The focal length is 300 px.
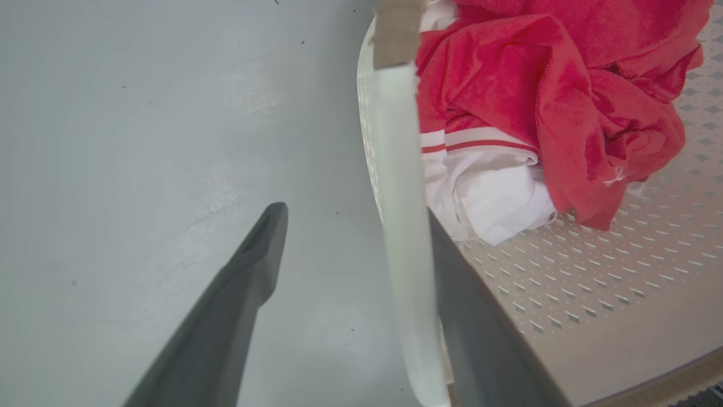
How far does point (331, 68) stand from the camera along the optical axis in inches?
8.23

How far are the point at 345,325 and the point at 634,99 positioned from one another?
290 mm

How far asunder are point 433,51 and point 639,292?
0.216m

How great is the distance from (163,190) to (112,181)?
0.039 metres

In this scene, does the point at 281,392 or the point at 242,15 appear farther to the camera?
the point at 281,392

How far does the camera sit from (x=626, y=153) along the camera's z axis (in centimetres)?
20.6

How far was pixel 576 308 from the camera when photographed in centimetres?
20.3

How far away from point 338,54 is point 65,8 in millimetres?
191

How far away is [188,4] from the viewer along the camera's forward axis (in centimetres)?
19.4

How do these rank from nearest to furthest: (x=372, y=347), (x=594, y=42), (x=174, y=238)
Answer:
(x=594, y=42), (x=174, y=238), (x=372, y=347)

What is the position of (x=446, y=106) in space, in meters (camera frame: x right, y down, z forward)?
(0.055, -0.064, 0.197)

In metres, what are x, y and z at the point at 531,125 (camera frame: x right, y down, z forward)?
(0.108, -0.049, 0.192)

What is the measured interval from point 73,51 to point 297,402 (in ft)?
1.222

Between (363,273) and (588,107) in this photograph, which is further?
(363,273)

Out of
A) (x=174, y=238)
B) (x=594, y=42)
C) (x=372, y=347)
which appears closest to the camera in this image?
(x=594, y=42)

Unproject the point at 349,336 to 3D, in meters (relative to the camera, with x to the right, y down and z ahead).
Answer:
(-0.011, 0.130, 0.304)

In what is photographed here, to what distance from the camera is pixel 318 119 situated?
0.722 feet

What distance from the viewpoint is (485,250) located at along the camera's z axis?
25.6cm

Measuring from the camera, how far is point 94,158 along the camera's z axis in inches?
8.53

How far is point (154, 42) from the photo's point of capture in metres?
0.199

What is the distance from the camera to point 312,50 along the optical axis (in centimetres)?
20.7

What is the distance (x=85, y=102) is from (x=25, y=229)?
0.123 metres
